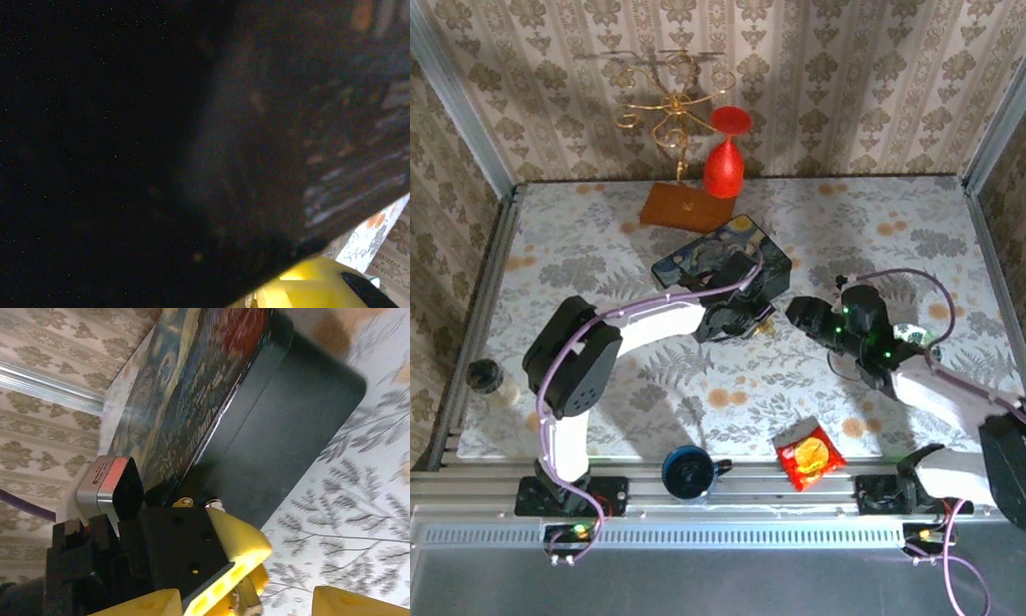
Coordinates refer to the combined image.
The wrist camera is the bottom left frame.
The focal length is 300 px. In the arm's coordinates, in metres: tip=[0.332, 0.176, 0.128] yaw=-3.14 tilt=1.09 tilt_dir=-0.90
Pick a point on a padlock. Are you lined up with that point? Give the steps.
Padlock: pixel (247, 606)
Going straight down, the gripper lands at: (407, 594)
Gap right in the image ≈ -0.045 m
Gap up in the image ≈ -0.004 m
Image right, in the arm's axes = (cos(yaw), sin(yaw)) = (cos(-3.14), sin(-3.14)) = (-1.000, -0.002)
Image up, in the arm's axes = (-sin(yaw), cos(yaw)) = (0.002, -1.000)
Move = gap right × image right + gap up × image up = -0.045 × (-1.000, -0.002) + (-0.004) × (0.002, -1.000) = (0.045, 0.004) m
Target = tip + move = (0.332, 0.176) + (0.045, 0.004) = (0.377, 0.180) m
Distance to move = √(0.045² + 0.004²) = 0.045 m
Lined up (within 0.02 m)? 0.045 ≥ 0.02, so no
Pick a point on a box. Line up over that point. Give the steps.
Box: pixel (303, 402)
Going straight down, the gripper lands at: (407, 594)
Gap right in the image ≈ -0.012 m
Gap up in the image ≈ 0.102 m
Image right, in the arm's axes = (cos(yaw), sin(yaw)) = (cos(-3.14), sin(-3.14)) = (-1.000, -0.002)
Image up, in the arm's axes = (-sin(yaw), cos(yaw)) = (0.002, -1.000)
Move = gap right × image right + gap up × image up = -0.012 × (-1.000, -0.002) + 0.102 × (0.002, -1.000) = (0.012, -0.102) m
Target = tip + move = (0.332, 0.176) + (0.012, -0.102) = (0.344, 0.074) m
Distance to move = √(0.012² + (-0.102)²) = 0.103 m
Lined up before moving (within 0.02 m)? 0.103 ≥ 0.02, so no
